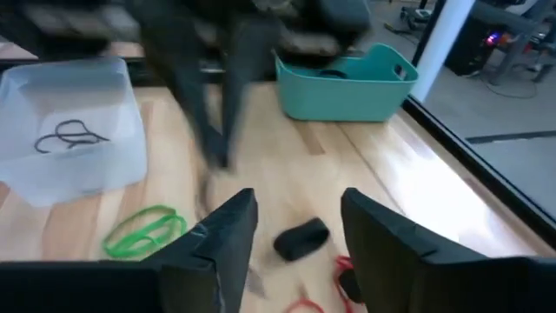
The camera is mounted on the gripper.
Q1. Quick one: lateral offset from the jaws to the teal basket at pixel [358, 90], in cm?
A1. right: 10.0

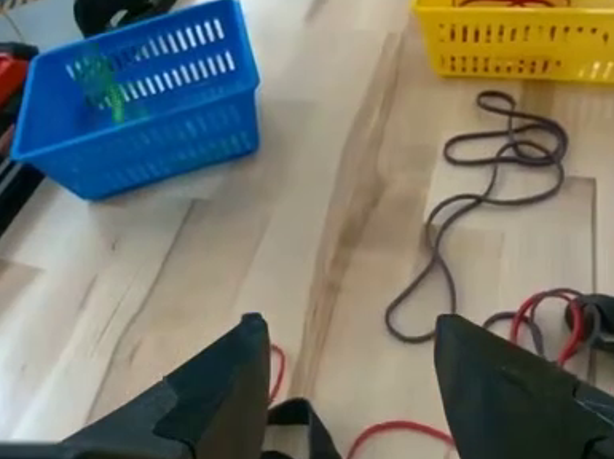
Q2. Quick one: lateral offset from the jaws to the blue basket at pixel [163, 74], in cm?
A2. left: 11.9

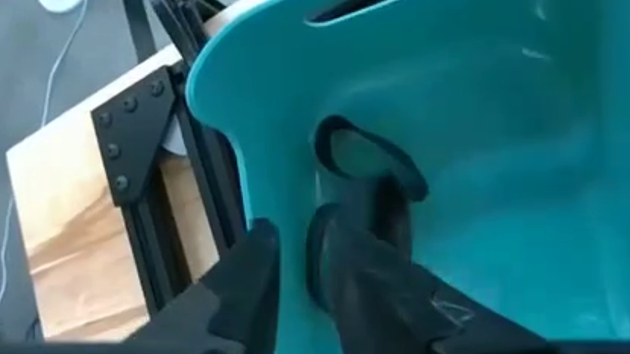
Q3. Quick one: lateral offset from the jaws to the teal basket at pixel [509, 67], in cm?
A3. right: 9.0

